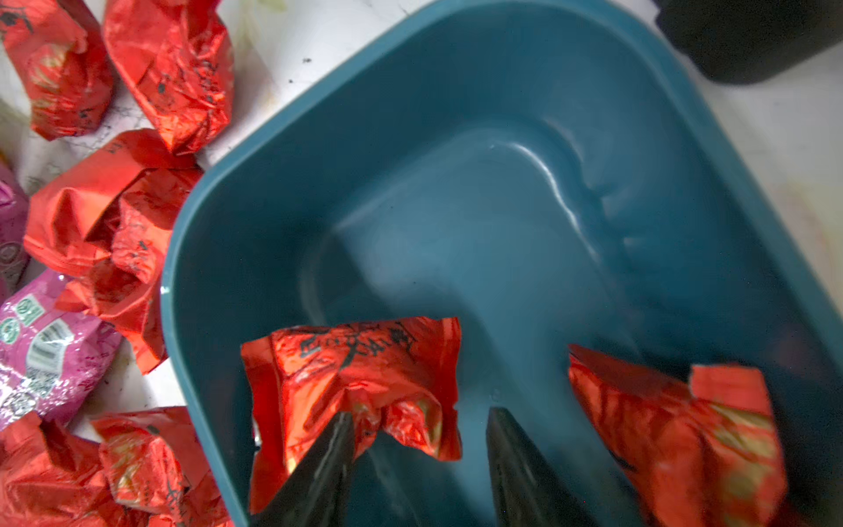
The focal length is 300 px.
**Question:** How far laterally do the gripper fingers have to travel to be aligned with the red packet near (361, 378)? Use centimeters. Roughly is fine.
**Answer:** 2 cm left

